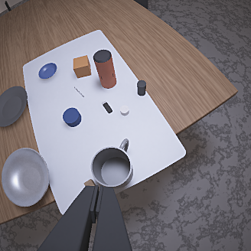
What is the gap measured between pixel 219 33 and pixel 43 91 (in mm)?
2352

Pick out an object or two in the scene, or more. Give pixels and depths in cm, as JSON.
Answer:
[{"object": "plug", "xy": [107, 106], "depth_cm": 53.0}, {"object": "can", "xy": [105, 68], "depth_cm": 46.9}, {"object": "cap", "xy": [124, 110], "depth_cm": 51.0}, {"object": "bowl", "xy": [25, 177], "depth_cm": 46.2}, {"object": "mug", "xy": [112, 166], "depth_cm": 46.3}, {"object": "cylinder", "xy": [72, 117], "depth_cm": 50.2}]

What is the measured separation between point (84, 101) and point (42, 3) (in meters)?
0.968

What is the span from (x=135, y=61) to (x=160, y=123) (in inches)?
10.16

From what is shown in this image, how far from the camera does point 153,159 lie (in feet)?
1.529

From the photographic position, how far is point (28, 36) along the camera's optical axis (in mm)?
753

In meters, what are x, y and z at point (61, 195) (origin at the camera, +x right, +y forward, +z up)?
(-0.179, 0.442, -0.199)

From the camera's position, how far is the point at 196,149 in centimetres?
136.4

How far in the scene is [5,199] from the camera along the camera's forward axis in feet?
1.435

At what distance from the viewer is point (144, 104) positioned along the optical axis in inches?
21.00

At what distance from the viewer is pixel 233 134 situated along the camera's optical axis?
1.378m

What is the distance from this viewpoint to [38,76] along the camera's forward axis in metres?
0.620

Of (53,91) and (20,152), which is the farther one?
(53,91)

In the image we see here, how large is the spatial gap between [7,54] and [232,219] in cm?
193.7

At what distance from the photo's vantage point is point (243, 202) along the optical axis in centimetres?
114.1

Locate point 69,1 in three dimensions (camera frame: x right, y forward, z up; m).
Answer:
(-0.361, 0.870, 0.789)
